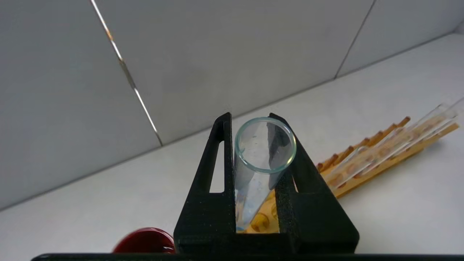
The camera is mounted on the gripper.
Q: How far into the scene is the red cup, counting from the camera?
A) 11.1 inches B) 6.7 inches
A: A)
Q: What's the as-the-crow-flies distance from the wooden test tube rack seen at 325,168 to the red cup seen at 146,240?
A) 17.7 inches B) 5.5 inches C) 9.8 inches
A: C)
